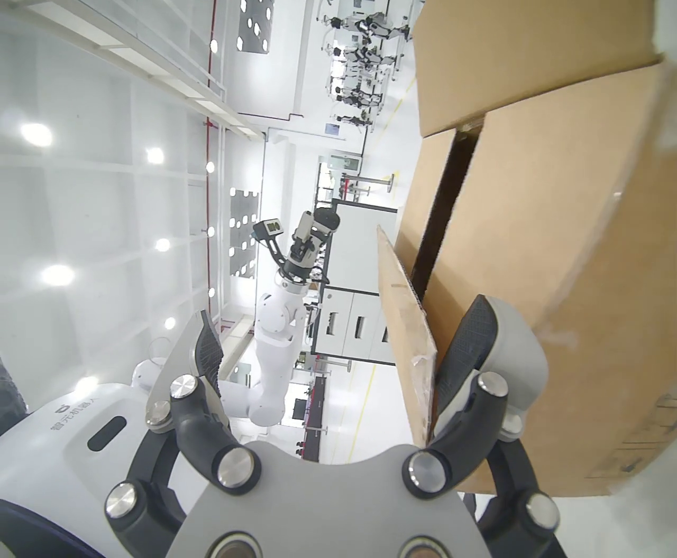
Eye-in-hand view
Q: Depth estimate for the spot at <580, 374>, please.
1. 68 mm
2. 115 mm
A: 2. 115 mm
Q: How far away from the viewer does the spot at <515, 462> sit?
1. 116 mm
2. 194 mm
3. 69 mm
A: 3. 69 mm
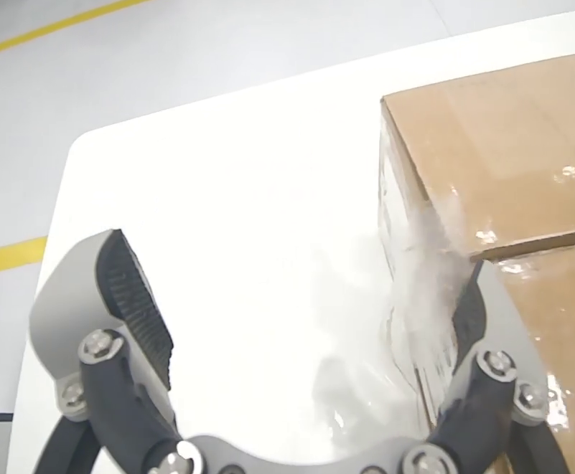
Q: Depth estimate for the spot at <360, 100>, please.
1. 409 mm
2. 210 mm
A: 1. 409 mm
Q: How far away from the viewer does the spot at <496, 389> sit?
1. 117 mm
2. 45 mm
3. 73 mm
A: 3. 73 mm
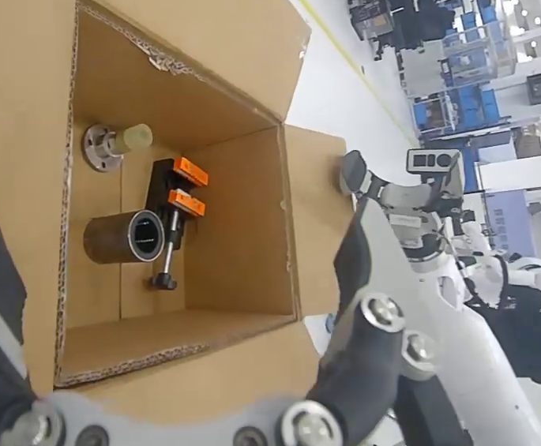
Q: Depth estimate for the spot at <425, 8>, please.
1. 4779 mm
2. 7101 mm
3. 10552 mm
A: 1. 4779 mm
Q: How far away from the viewer does the spot at <192, 441> sit?
1. 67 mm
2. 32 mm
3. 15 mm
A: 1. 67 mm
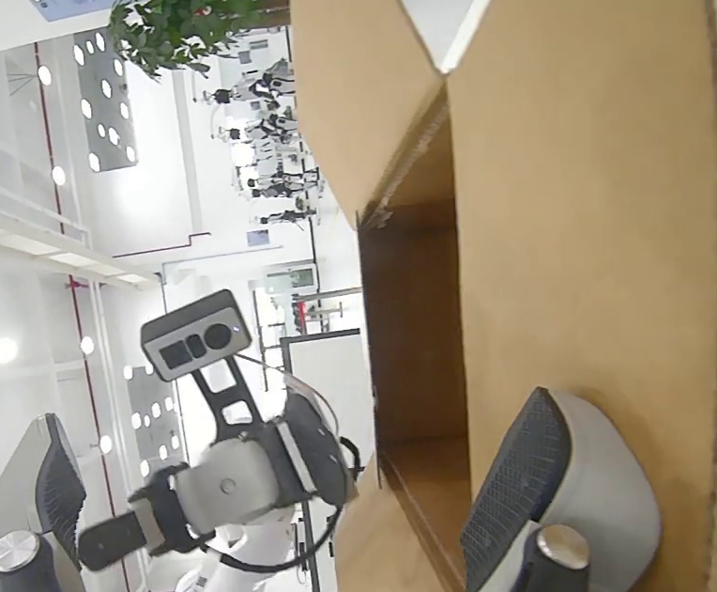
Q: Depth estimate for the spot at <607, 564>, please.
1. 79 mm
2. 23 mm
3. 12 mm
4. 42 mm
A: 1. 79 mm
Q: How far away from the viewer does the spot at <434, 247> sit?
1. 467 mm
2. 954 mm
A: 1. 467 mm
